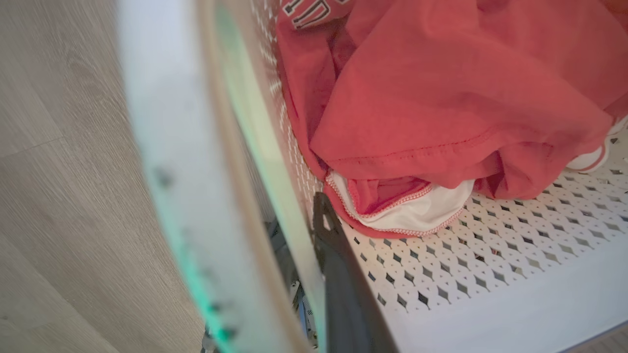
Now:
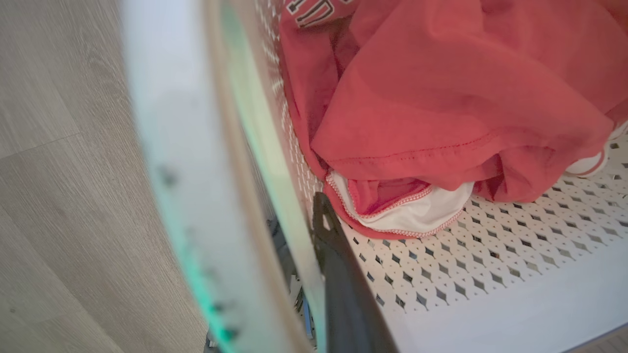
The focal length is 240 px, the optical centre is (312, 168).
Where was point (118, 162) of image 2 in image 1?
[105, 165]
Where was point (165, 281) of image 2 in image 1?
[159, 283]
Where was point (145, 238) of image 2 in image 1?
[137, 242]
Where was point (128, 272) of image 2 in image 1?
[121, 277]
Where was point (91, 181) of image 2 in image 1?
[78, 186]
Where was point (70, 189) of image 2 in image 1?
[57, 195]
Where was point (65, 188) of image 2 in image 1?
[51, 194]
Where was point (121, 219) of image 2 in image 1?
[111, 224]
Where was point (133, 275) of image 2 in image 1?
[126, 279]
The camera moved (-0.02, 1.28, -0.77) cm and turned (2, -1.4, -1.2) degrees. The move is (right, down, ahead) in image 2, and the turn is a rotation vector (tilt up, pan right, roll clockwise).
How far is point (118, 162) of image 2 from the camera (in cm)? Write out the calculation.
Match in image 1: (105, 165)
Lens distortion: too large to triangulate
Depth ≈ 37.8 cm
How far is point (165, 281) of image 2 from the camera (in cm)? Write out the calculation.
Match in image 1: (159, 283)
Lens distortion: small
Corrected for the turn = (159, 283) rotated by (-2, 1.4, 1.2) degrees = (162, 288)
Parallax in y = 288 − 281 = 7 px, too small to triangulate
Depth ≈ 46.7 cm
